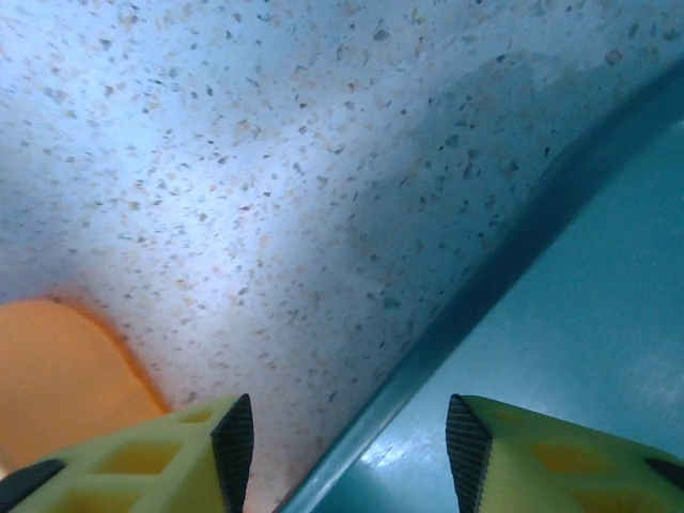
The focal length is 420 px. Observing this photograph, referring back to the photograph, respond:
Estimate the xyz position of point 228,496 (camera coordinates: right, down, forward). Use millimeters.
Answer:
(-21, 43, 76)

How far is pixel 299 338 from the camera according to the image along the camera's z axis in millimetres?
153

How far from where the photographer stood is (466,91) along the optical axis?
111 mm

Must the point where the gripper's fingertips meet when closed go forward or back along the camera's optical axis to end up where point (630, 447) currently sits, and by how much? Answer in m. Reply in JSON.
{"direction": "back", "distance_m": 0.028}

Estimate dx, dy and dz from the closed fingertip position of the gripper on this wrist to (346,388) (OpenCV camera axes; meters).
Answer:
(0.000, 0.012, 0.061)

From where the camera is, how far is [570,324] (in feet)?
0.402

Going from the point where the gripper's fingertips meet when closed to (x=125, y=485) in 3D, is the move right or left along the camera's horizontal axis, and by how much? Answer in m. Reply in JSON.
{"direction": "left", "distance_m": 0.031}

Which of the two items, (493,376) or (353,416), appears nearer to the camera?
(493,376)

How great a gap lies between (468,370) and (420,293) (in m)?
0.031

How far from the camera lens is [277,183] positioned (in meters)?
0.135

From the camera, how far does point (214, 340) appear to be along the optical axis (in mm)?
165

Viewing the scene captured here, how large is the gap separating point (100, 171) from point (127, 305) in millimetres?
55

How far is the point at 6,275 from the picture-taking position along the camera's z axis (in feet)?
0.607

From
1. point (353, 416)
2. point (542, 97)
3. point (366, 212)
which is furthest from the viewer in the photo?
point (353, 416)

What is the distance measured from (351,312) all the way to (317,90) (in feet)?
0.234

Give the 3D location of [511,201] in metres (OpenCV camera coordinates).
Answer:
(0.047, -0.017, 0.116)

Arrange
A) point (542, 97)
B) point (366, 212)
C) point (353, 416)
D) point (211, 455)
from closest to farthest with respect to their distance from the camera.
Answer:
point (211, 455) → point (542, 97) → point (366, 212) → point (353, 416)

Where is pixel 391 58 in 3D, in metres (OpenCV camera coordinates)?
(0.013, -0.056, 0.114)

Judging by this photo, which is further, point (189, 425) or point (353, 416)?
point (353, 416)

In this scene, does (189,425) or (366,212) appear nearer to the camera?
(189,425)

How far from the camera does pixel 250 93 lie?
0.129m

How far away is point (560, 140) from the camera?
10.8cm

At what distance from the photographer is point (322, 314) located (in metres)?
0.147

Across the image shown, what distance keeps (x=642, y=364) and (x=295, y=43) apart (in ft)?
0.450

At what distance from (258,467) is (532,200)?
0.154 m

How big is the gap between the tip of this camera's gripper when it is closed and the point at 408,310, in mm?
51
